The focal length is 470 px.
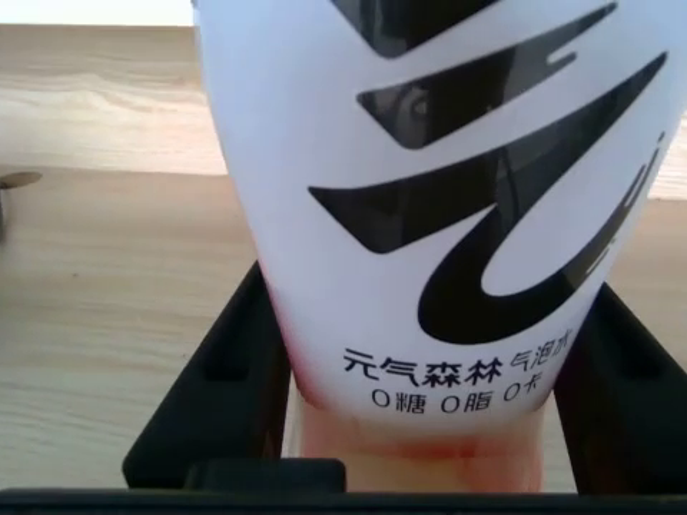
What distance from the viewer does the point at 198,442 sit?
7.2 cm

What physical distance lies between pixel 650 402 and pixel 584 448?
0.058 ft

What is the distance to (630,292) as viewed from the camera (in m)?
0.306

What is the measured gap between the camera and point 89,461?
0.749 feet

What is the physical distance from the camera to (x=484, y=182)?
5.5 centimetres

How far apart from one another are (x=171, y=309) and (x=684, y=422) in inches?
11.97

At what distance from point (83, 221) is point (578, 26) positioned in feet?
1.566

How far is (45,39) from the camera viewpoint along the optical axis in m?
0.489

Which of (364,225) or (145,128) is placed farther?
(145,128)

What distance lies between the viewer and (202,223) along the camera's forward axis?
1.403ft

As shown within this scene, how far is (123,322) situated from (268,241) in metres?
0.278

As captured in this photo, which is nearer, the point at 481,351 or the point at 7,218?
the point at 481,351

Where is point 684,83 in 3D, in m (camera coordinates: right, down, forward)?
(0.041, -0.021, 0.054)

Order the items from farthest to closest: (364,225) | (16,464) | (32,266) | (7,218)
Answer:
1. (7,218)
2. (32,266)
3. (16,464)
4. (364,225)

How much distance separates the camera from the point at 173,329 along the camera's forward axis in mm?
305

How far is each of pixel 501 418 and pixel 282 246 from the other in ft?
0.166

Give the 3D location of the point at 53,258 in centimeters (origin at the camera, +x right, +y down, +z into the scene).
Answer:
(-22.8, 0.1, 39.0)

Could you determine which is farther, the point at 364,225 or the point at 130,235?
the point at 130,235

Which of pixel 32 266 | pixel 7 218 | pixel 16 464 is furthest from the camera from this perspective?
pixel 7 218

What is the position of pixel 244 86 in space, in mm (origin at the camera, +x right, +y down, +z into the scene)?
(-12, -20, 56)

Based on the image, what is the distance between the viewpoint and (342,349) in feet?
0.251

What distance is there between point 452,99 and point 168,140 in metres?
0.520

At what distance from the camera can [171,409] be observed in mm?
77
